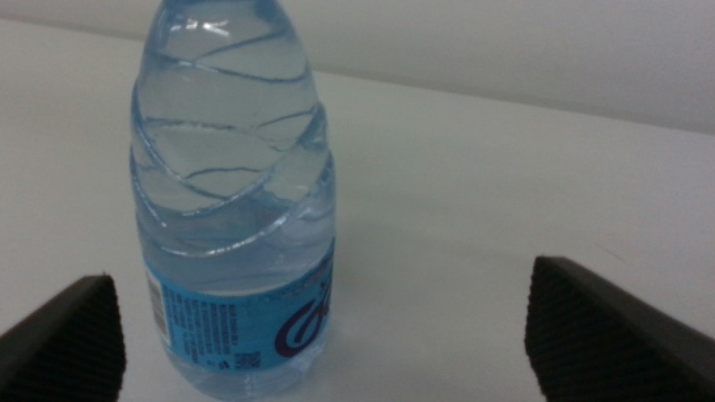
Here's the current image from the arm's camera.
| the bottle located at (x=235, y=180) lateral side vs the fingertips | left |
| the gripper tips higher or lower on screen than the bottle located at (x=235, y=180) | lower |
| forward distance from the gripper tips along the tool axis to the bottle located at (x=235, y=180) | 6.3 cm |
